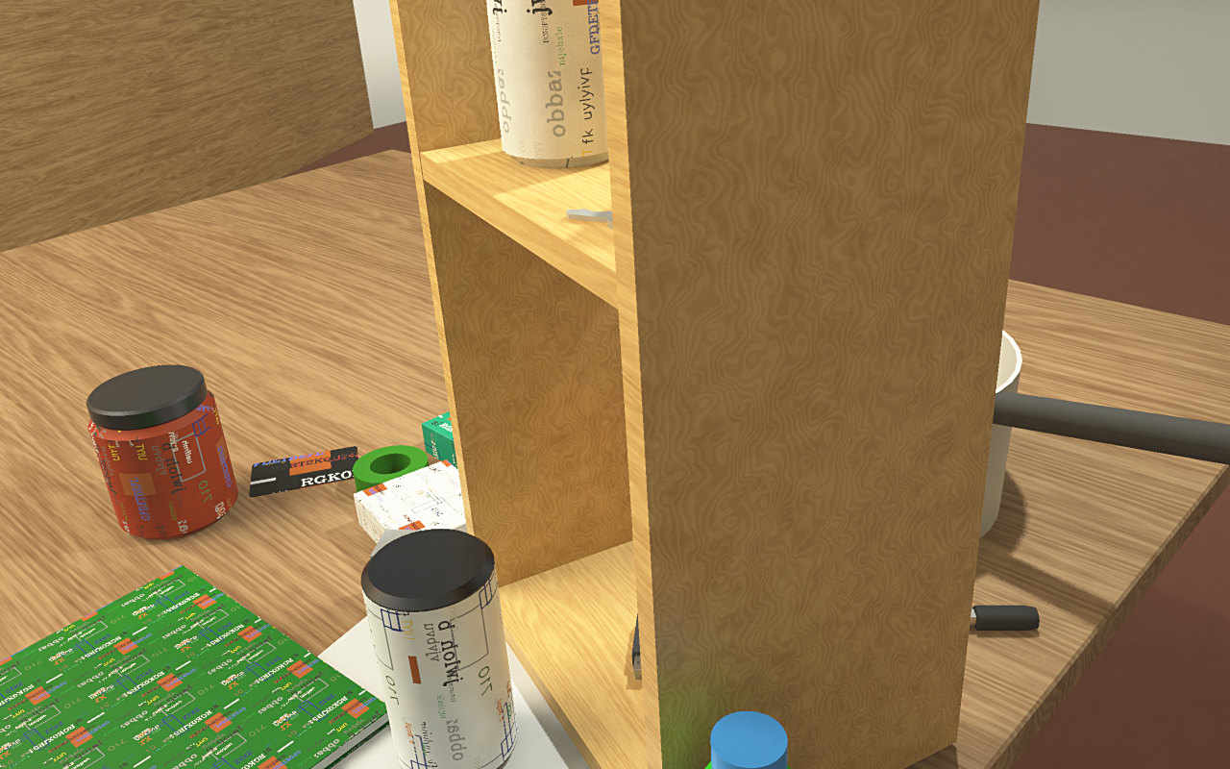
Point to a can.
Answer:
[441,650]

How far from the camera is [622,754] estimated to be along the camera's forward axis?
54.0 centimetres

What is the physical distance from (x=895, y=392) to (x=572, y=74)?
0.660ft

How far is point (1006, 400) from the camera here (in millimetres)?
653

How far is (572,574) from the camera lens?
2.233 feet

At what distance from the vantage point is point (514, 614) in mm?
647

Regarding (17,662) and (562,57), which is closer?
(562,57)

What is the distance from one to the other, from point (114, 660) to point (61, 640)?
0.05 m

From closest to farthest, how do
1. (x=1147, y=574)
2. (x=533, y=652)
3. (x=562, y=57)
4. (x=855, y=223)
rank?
(x=855, y=223) < (x=562, y=57) < (x=533, y=652) < (x=1147, y=574)

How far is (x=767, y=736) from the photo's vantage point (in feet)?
1.35

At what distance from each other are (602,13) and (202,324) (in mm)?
955

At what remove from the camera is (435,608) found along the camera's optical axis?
1.612 ft

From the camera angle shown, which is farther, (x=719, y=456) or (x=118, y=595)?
(x=118, y=595)

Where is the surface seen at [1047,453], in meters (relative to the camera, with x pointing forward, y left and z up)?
(0.811, -0.335, -0.053)

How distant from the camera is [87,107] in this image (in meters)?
3.64

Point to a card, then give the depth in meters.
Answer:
[303,471], 0.854 meters

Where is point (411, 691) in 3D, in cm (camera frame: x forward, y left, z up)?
(51.4, 10.0, -15.1)

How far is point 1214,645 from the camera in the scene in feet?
5.46

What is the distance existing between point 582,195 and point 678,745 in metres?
0.24
